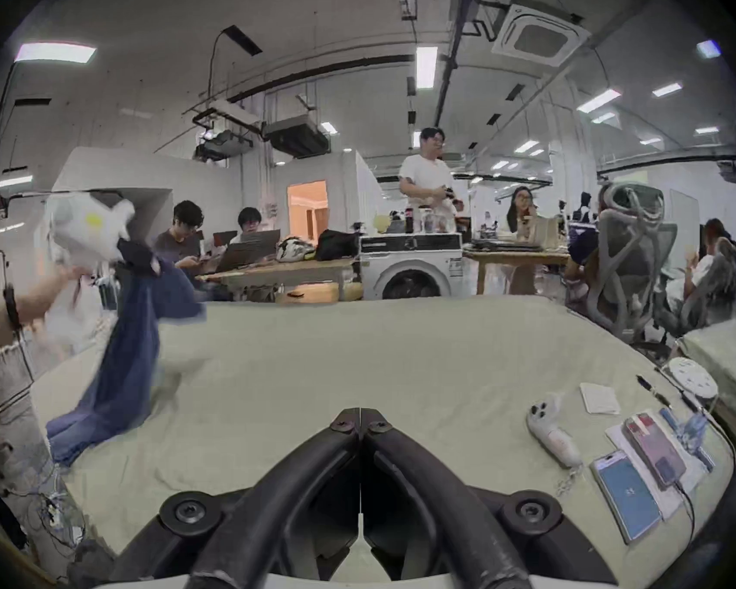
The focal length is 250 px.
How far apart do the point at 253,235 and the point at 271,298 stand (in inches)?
22.84

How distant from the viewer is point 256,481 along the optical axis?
0.798 ft

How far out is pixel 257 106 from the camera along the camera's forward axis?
4.591 m

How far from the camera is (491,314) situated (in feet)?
2.727

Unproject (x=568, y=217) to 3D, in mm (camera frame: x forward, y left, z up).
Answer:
(3742, -4019, 1576)

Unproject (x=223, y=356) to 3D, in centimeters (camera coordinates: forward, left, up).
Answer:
(61.2, 41.4, -17.4)

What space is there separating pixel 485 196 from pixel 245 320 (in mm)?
8614

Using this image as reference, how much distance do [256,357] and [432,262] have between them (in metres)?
1.068

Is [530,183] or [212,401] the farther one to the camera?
[530,183]

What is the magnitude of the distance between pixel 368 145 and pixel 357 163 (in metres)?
2.182

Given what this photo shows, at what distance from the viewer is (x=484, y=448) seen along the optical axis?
28.4cm

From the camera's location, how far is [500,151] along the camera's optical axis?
22.102 feet

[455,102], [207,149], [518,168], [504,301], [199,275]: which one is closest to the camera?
[504,301]

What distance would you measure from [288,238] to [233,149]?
17.833 ft

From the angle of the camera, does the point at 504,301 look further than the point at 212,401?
Yes

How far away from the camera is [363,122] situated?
7047 millimetres

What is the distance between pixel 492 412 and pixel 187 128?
713.1cm

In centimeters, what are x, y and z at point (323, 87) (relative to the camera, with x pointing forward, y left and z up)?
(507.7, 113.9, 560.4)

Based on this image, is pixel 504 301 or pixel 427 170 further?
pixel 427 170

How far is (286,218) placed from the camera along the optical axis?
625.7 cm

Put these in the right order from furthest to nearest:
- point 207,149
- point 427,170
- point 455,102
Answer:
1. point 455,102
2. point 207,149
3. point 427,170

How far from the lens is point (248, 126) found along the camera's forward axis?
4252 millimetres

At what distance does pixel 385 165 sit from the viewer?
7.857 meters
